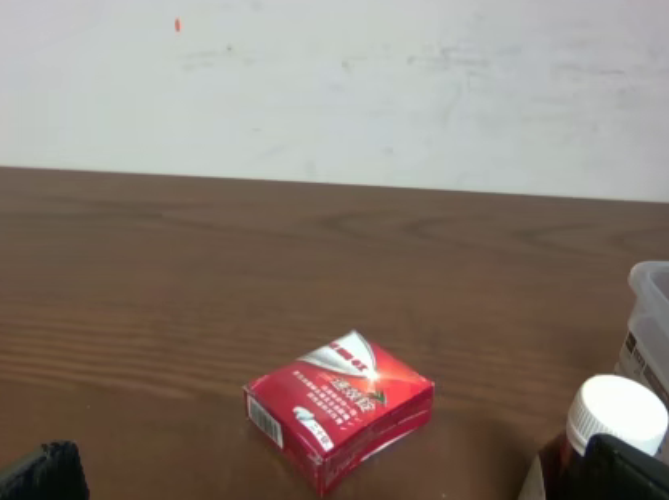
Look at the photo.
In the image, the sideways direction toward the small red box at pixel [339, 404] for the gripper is right.
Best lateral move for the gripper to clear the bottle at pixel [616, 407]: left.
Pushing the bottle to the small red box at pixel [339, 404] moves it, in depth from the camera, farther
